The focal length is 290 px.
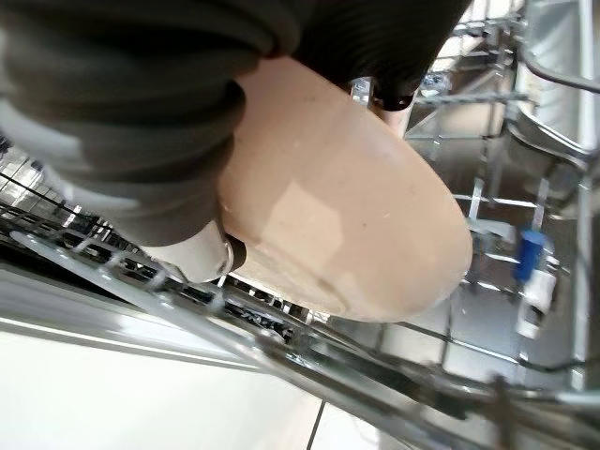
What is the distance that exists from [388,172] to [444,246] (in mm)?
31

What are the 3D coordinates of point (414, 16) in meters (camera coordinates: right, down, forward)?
(0.026, -0.045, 0.060)

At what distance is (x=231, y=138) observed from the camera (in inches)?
2.48

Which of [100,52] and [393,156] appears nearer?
[100,52]

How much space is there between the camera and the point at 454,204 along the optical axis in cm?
8.4

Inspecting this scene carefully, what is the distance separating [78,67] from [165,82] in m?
0.011

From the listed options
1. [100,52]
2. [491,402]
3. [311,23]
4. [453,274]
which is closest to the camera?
[100,52]

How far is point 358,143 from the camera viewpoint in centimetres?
7.2

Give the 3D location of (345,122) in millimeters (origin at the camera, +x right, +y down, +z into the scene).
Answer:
(14, -27, 69)

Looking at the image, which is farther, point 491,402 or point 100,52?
point 491,402

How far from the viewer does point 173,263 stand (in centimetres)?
8.7

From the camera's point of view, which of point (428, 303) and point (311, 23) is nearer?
point (311, 23)

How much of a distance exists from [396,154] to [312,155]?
0.068ft

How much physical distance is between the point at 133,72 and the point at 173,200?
0.086 ft

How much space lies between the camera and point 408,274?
89mm

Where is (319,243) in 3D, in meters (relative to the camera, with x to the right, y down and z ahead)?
(0.010, 0.001, 0.084)

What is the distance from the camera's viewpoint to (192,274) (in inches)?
3.67

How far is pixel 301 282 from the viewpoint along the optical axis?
10.7 cm

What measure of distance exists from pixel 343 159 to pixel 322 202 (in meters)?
0.012

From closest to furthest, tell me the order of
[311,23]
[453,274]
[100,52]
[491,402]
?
[100,52]
[311,23]
[453,274]
[491,402]

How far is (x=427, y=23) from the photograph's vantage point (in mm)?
62

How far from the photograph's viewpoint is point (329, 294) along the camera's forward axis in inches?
4.09

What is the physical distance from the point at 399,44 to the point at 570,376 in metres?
0.221
